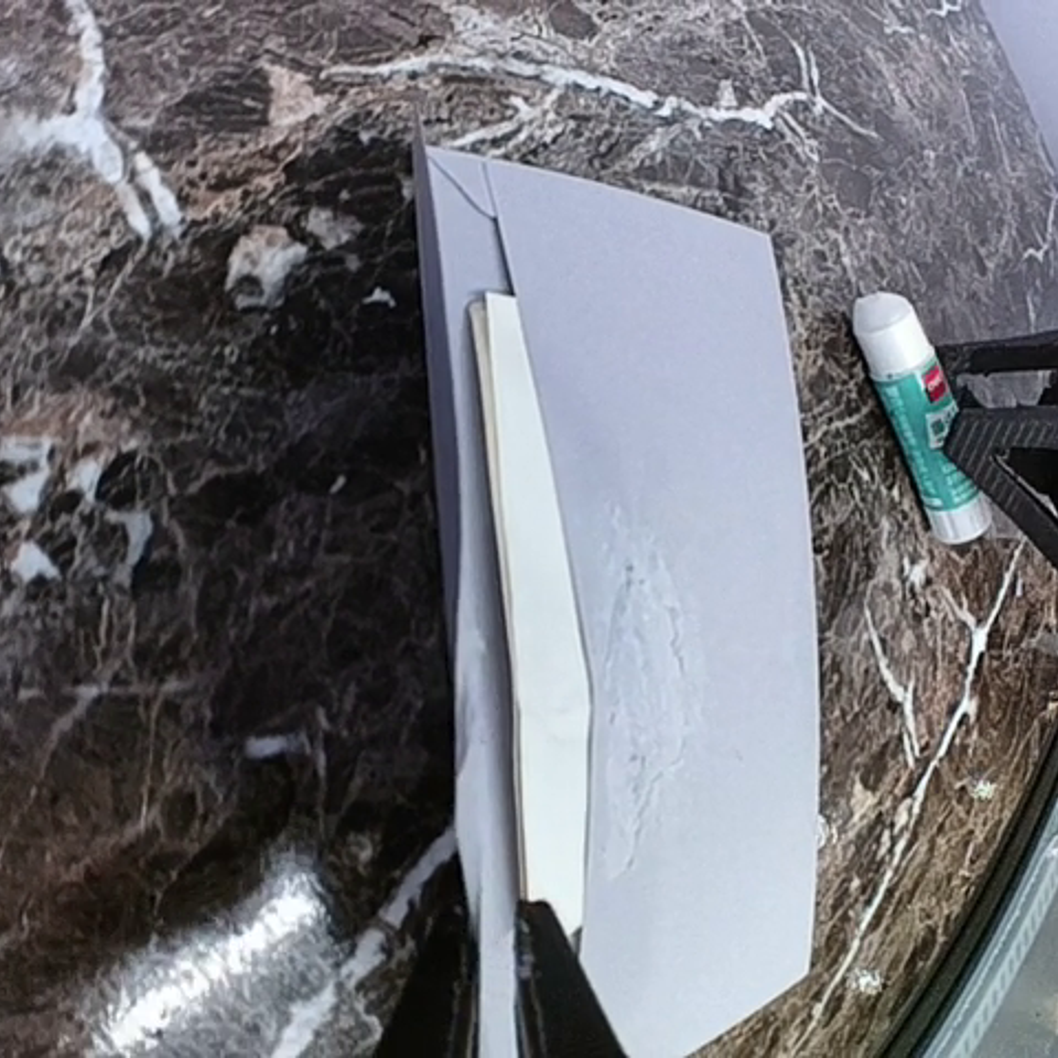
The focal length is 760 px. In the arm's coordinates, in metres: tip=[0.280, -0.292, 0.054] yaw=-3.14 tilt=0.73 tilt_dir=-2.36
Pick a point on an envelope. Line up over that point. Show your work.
Envelope: at (646, 298)
Going straight down, the gripper lands at: (373, 848)
Offset right in the image ≈ 0.066 m
Offset up in the image ≈ 0.111 m
Image right, in the arm's axes = (cos(yaw), sin(yaw)) = (cos(-3.14), sin(-3.14)) = (-1.000, -0.002)
Image up, in the arm's axes = (-sin(yaw), cos(yaw)) = (0.002, -1.000)
Move = offset right × image right + offset up × image up = 0.066 × (-1.000, -0.002) + 0.111 × (0.002, -1.000) = (-0.066, -0.111) m
New position = tip + move = (0.280, -0.292) + (-0.066, -0.111) = (0.214, -0.403) m
Length of the move = √((-0.066)² + (-0.111)²) = 0.129 m
Lined up before moving (within 0.02 m)? 0.129 ≥ 0.02, so no
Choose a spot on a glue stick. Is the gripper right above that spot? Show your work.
Glue stick: at (911, 384)
Going straight down, the gripper lands at: (373, 848)
Offset right in the image ≈ 0.165 m
Offset up in the image ≈ 0.104 m
Image right, in the arm's axes = (cos(yaw), sin(yaw)) = (cos(-3.14), sin(-3.14)) = (-1.000, -0.002)
Image up, in the arm's axes = (-sin(yaw), cos(yaw)) = (0.002, -1.000)
Move = offset right × image right + offset up × image up = 0.165 × (-1.000, -0.002) + 0.104 × (0.002, -1.000) = (-0.165, -0.104) m
New position = tip + move = (0.280, -0.292) + (-0.165, -0.104) = (0.115, -0.396) m
Length of the move = √((-0.165)² + (-0.104)²) = 0.195 m
Lined up (within 0.02 m)? 0.195 ≥ 0.02, so no
